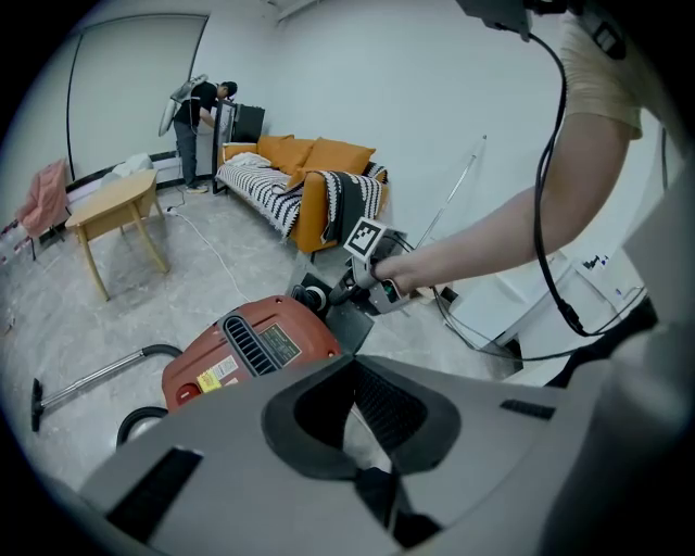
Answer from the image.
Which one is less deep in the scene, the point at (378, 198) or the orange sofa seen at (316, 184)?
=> The orange sofa seen at (316, 184) is nearer.
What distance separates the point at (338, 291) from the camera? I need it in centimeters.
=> 32.6 cm, roughly.
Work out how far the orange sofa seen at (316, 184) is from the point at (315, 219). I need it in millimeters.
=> roughly 170 mm
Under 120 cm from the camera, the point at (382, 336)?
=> yes
